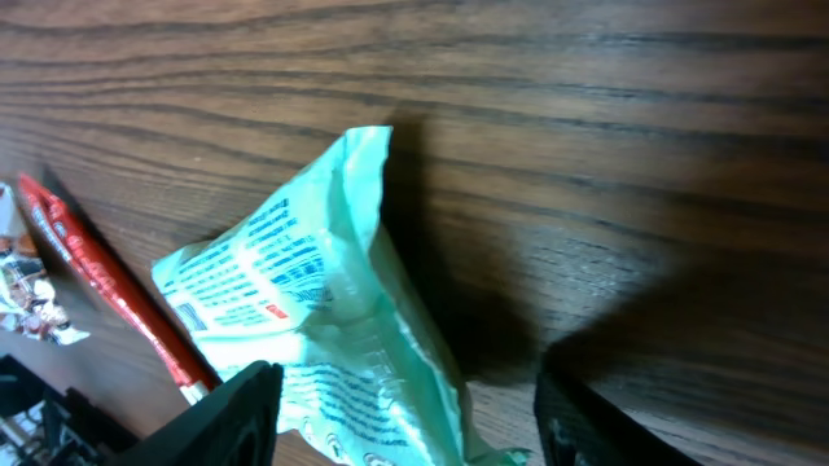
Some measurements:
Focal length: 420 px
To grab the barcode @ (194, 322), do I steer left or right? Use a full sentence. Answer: With the gripper as reference, the barcode @ (194, 322) sits to the left.
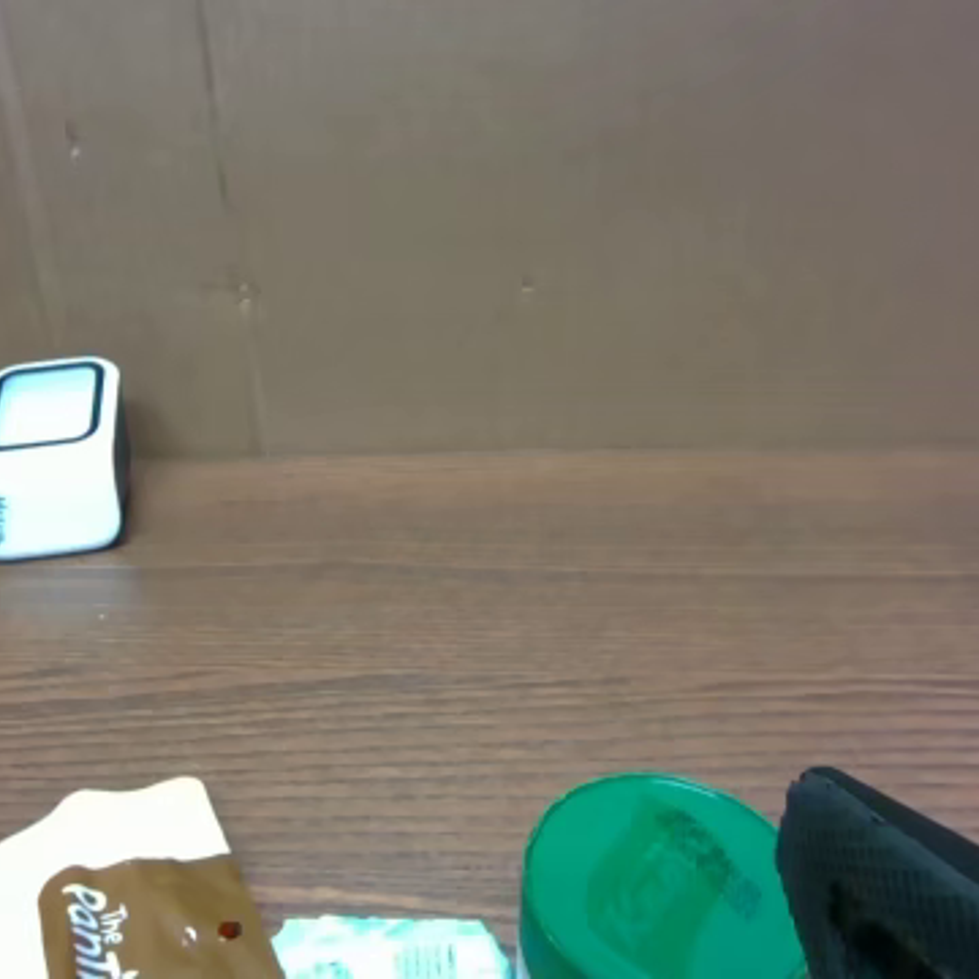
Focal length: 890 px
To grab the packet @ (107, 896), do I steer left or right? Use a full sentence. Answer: With the gripper as reference, the packet @ (107, 896) sits to the left.
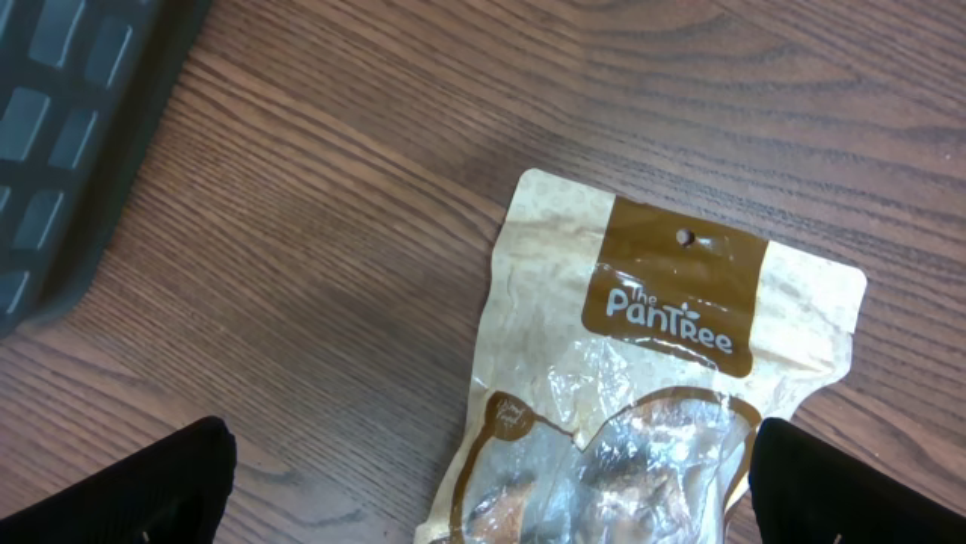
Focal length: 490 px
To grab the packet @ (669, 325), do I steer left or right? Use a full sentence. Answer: With the gripper as reference, the packet @ (669, 325) sits to the right.
